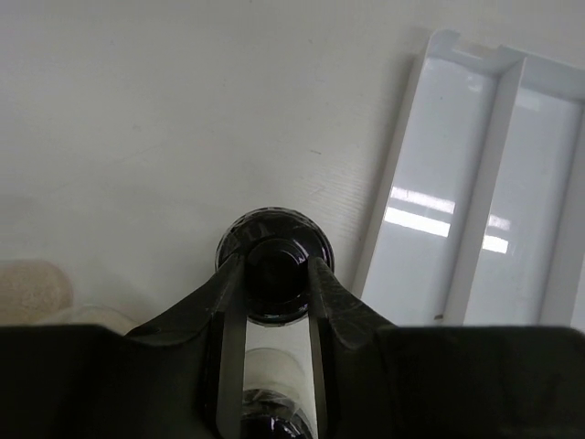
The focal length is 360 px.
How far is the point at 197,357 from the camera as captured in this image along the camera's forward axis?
0.062m

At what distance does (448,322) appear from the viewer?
0.285m

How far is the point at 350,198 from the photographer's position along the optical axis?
298 millimetres

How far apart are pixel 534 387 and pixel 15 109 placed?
378mm

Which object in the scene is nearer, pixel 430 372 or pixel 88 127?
pixel 430 372

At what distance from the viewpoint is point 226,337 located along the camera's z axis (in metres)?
0.086

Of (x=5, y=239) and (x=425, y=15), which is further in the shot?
(x=425, y=15)

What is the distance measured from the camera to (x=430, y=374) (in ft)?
0.102

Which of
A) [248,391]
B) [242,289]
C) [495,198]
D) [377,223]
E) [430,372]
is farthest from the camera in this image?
[495,198]

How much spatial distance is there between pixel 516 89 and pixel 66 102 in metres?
0.373

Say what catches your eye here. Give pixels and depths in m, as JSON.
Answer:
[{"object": "condiment bottle", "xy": [273, 240], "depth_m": 0.153}]

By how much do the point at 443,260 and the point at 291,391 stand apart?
0.165m

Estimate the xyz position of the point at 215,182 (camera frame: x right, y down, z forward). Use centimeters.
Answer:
(-6.6, -3.5, 29.4)

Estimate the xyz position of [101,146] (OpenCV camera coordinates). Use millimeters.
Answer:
(-160, -64, 292)

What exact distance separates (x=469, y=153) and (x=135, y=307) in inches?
11.96

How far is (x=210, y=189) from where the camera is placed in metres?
0.293

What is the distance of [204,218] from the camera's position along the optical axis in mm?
291

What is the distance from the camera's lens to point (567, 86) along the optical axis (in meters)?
0.301
